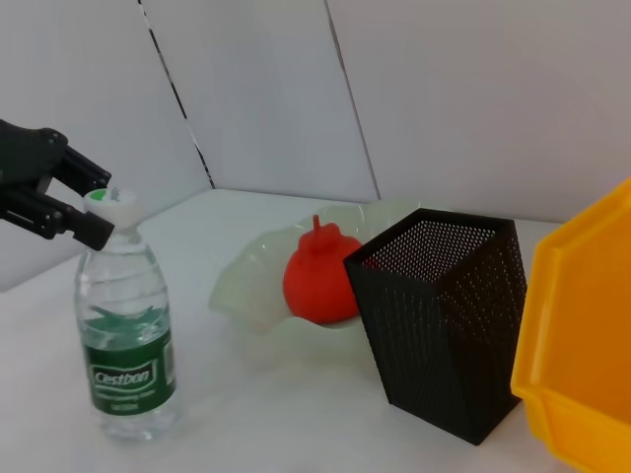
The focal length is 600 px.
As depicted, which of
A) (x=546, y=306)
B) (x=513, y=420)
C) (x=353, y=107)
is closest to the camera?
(x=546, y=306)

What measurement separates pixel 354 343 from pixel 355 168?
12.48 inches

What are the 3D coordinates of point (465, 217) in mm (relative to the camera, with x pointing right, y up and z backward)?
(86, 12, -358)

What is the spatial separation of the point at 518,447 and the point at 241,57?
2.013ft

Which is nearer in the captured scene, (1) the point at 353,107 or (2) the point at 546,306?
(2) the point at 546,306

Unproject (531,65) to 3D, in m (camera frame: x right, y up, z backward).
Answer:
(0.173, 0.142, -0.497)

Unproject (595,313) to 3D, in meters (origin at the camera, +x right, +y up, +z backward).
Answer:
(0.133, -0.037, -0.293)

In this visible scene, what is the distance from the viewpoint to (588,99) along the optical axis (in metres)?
0.476

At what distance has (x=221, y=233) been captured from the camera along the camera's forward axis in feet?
2.622

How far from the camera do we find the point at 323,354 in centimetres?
46.3

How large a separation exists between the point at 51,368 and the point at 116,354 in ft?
0.788

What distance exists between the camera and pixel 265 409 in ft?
1.393

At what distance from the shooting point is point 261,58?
2.477 feet

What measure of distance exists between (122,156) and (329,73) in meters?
0.402

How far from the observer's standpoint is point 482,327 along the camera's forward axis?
325mm

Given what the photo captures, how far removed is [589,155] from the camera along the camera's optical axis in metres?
0.498

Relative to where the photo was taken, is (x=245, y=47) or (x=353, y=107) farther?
(x=245, y=47)

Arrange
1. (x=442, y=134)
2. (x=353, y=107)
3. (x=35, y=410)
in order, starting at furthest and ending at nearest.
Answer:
(x=353, y=107) → (x=442, y=134) → (x=35, y=410)

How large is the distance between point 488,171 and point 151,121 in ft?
1.878

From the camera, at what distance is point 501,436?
34.1cm

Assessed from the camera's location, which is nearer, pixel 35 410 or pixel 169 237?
pixel 35 410

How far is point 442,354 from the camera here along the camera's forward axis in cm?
32.1
